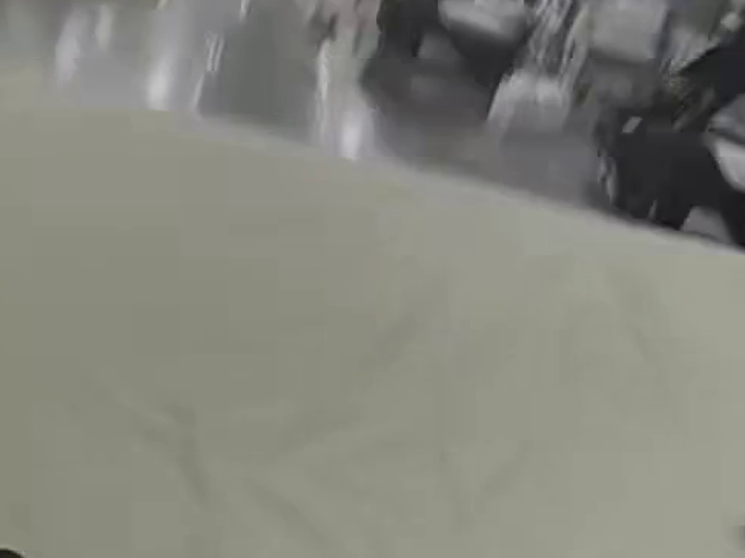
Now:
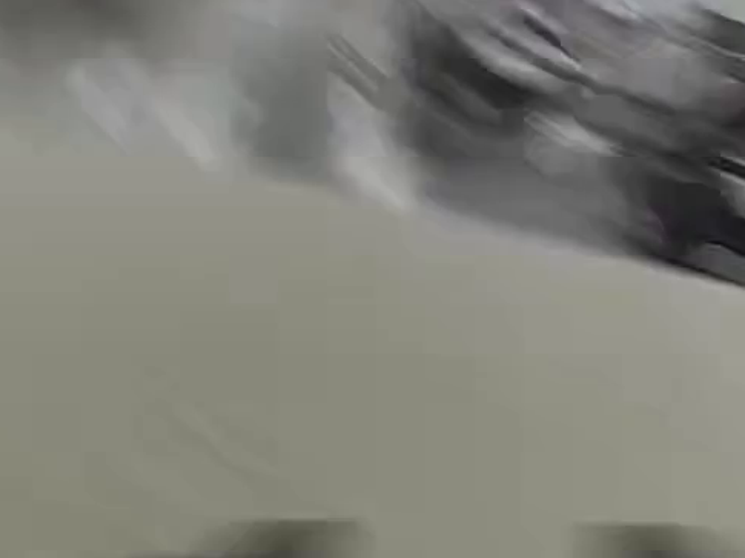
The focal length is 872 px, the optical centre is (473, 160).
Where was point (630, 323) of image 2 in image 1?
[585, 279]
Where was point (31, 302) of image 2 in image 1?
out of view
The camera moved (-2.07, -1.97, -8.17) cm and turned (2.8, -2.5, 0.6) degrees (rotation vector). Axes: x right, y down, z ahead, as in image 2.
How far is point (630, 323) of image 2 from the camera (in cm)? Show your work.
In image 1: (585, 279)
Lens distortion: small
Without the rotation = (585, 279) rotated by (-2.8, 2.5, -0.6) degrees = (626, 322)
Shift in x = 626 - 630 = -4 px, too small to triangulate
Depth by eye ~ 105.4 cm
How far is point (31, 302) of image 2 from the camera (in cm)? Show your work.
In image 1: out of view, so can't triangulate
Depth by eye ~ 67.0 cm
